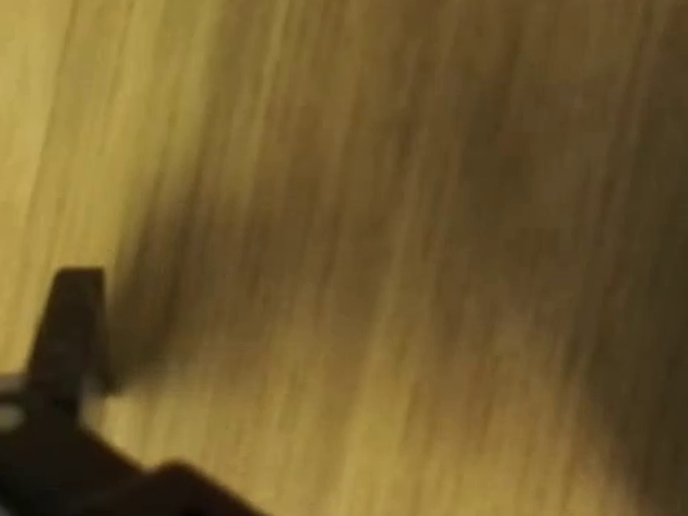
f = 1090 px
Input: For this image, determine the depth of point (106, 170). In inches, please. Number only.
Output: 6.2
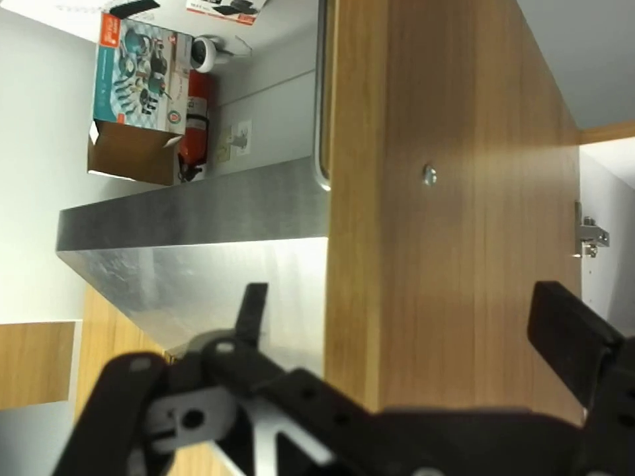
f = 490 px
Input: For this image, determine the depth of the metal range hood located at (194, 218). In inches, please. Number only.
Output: 22.1
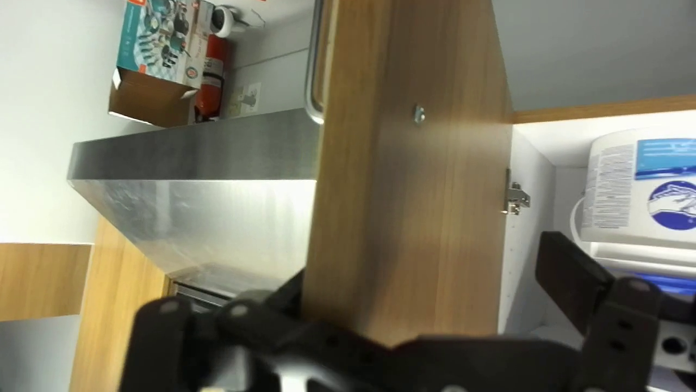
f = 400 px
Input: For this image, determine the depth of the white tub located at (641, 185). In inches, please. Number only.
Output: 18.5
